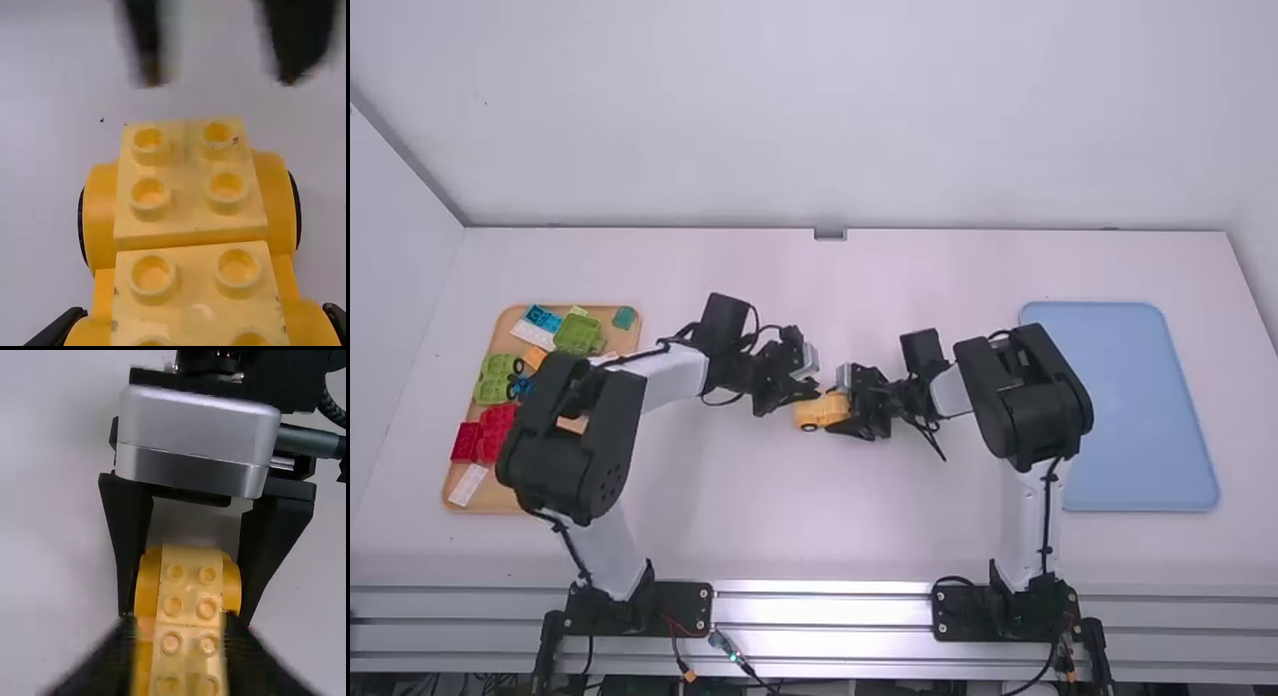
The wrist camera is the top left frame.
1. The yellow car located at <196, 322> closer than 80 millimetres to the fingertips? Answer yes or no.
yes
